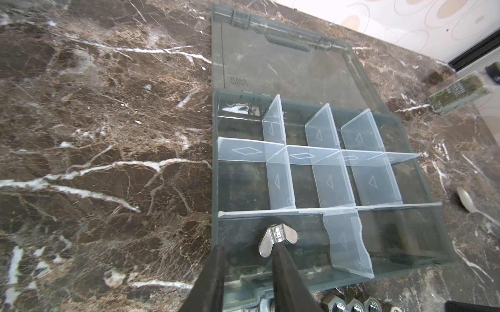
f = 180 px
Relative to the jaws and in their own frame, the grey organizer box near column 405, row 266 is 0.175m to the right, 0.100m down and 0.058m forward.
